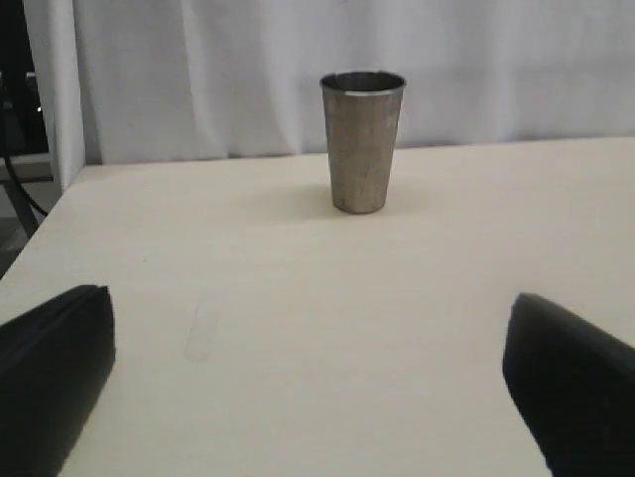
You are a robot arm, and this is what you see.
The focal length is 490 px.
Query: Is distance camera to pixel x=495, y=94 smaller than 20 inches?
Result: No.
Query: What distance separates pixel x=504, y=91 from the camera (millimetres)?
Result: Pixel x=504, y=91 sits about 685 millimetres away.
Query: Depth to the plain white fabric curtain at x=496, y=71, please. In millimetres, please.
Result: That's 670 millimetres.
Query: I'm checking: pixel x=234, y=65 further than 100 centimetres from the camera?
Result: No.
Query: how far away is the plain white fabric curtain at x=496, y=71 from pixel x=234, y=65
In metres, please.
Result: Looks like 0.352 metres.
